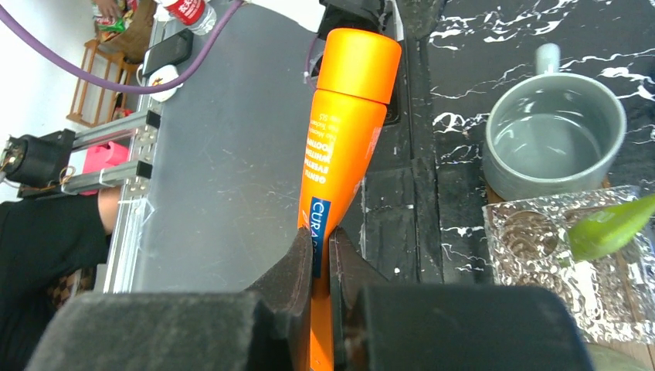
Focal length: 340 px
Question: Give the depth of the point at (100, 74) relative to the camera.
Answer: The point at (100, 74) sits 2095 millimeters from the camera.

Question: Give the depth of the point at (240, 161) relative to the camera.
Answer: The point at (240, 161) sits 549 millimeters from the camera.

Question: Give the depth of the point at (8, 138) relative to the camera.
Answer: The point at (8, 138) sits 717 millimeters from the camera.

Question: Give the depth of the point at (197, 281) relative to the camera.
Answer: The point at (197, 281) sits 527 millimeters from the camera.

